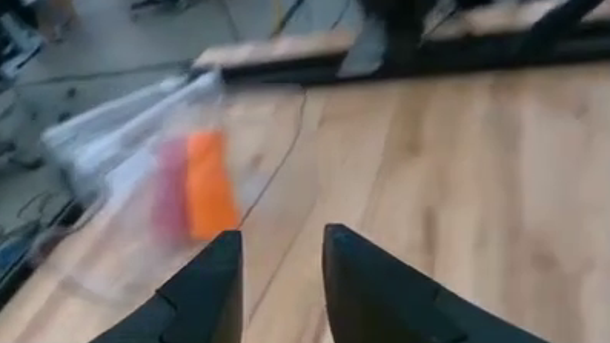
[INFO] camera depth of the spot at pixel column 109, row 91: 334 centimetres
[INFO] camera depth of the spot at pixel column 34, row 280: 54 centimetres
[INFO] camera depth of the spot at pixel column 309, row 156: 60 centimetres
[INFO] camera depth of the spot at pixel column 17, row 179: 287 centimetres
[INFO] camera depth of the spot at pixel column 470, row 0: 96 centimetres
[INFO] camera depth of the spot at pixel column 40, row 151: 305 centimetres
